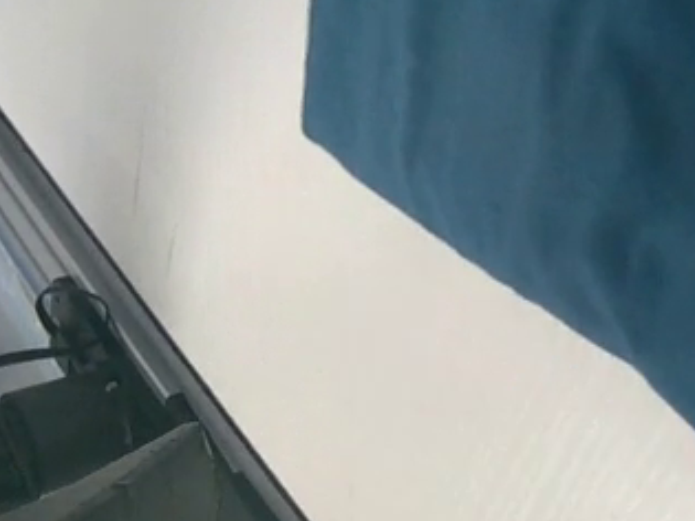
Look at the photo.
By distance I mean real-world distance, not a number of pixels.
d(the spot at (x=9, y=219), the spot at (x=20, y=91)):
4.0 inches.
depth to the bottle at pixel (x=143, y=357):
Bottle not visible.
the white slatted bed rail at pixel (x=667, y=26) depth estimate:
Not visible.
metal rail position in the image:
(x=261, y=482)
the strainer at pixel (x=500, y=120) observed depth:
Not in view.
